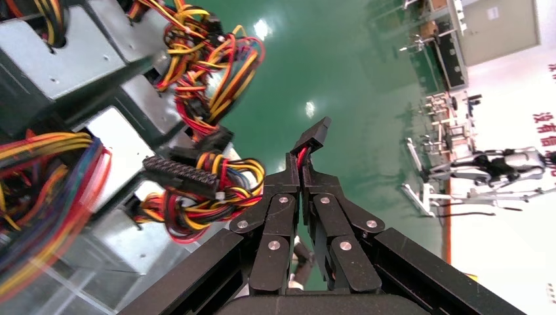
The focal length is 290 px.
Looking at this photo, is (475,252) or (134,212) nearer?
(134,212)

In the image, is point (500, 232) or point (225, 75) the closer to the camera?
point (225, 75)

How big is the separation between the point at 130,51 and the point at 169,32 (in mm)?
46

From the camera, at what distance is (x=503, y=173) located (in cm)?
353.0

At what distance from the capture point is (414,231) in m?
3.95

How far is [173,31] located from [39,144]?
16.9 centimetres

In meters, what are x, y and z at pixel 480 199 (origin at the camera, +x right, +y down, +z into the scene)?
(2.874, 0.548, 4.067)

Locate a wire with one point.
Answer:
(301, 158)

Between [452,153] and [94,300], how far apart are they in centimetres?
602.6

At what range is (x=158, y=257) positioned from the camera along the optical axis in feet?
1.01

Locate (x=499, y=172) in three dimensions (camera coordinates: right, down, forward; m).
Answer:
(2.750, 0.141, 3.541)

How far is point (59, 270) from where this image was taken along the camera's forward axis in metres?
0.30

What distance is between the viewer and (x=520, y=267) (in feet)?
11.98

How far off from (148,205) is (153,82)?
0.457 ft

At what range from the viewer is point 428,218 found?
4.49 meters

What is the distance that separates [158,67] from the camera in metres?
0.33

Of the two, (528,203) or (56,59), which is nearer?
(56,59)

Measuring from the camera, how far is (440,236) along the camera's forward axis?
15.641ft
